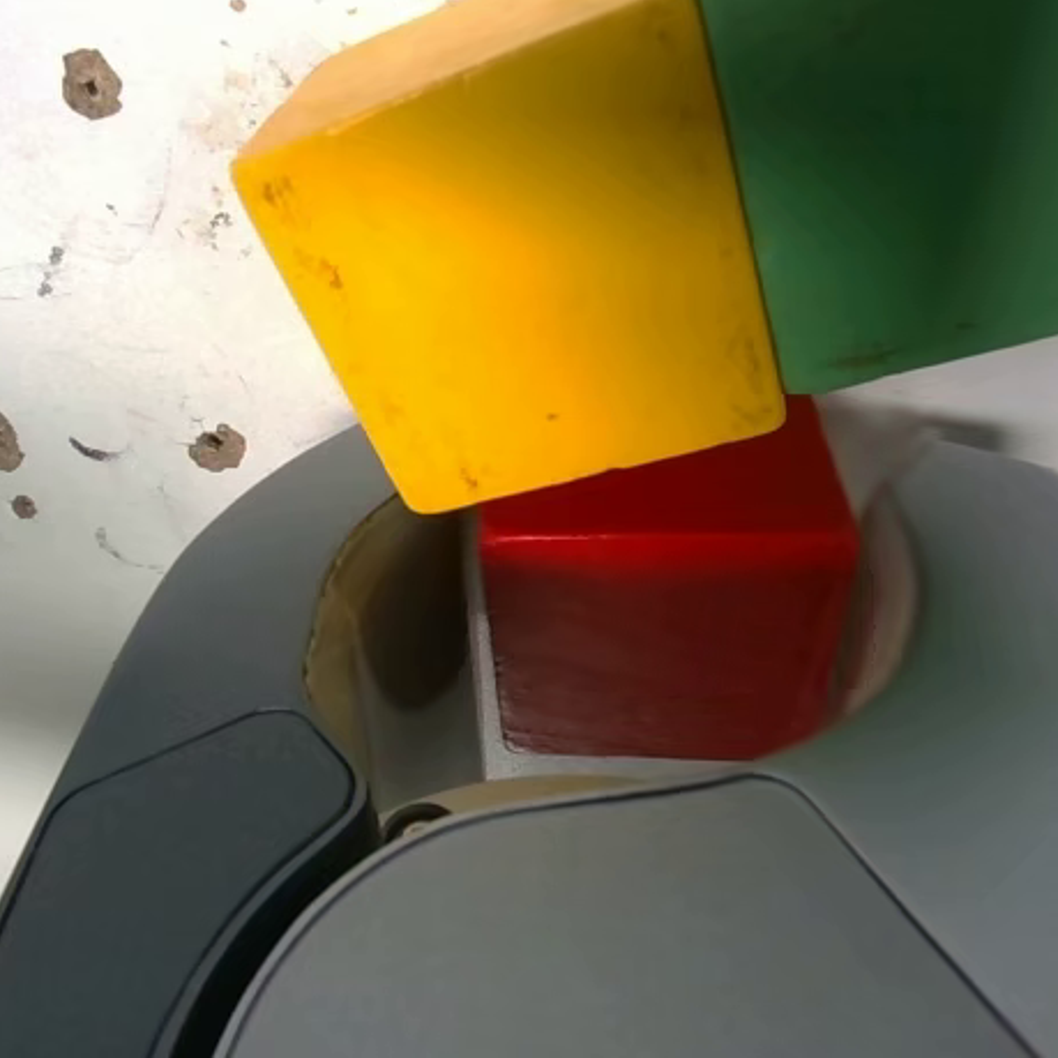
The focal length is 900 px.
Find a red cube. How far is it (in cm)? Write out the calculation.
Position in the image: (667, 623)
Edges: (497, 674), (860, 546)
Size in the image = √((860 - 497)² + (674 - 546)²) = 385 px
True size ≈ 4.6 cm
Depth = focal length · true size / size in the image = 900 · 4.6 / 385 = 10.8 cm
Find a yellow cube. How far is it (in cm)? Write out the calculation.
Position in the image: (519, 243)
Edges: (287, 285), (735, 177)
Size in the image = √((735 - 287)² + (285 - 177)²) = 461 px
True size ≈ 4.0 cm
Depth = focal length · true size / size in the image = 900 · 4.0 / 461 = 7.8 cm
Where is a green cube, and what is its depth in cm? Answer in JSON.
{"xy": [946, 137], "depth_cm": 6.8}
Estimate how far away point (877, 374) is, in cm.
8.1
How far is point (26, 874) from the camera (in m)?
0.066
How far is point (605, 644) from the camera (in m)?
0.110
